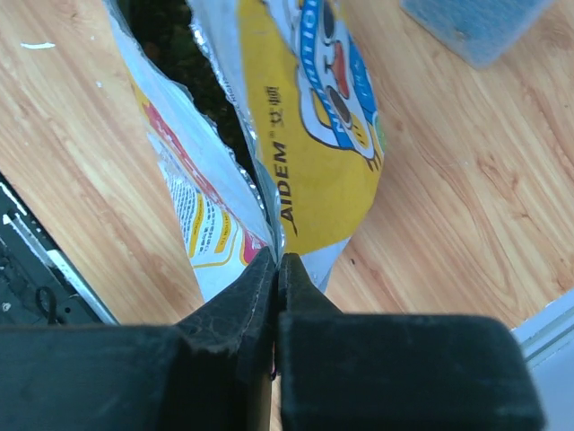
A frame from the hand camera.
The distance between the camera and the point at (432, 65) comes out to 40.2 cm.
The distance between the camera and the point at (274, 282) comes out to 11.5 cm.
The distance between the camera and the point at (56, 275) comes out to 41.7 cm.
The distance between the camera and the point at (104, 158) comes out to 40.6 cm.
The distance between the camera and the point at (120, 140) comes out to 40.5 cm.
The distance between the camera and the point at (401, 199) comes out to 41.4 cm.
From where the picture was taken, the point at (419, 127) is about 40.7 cm away.
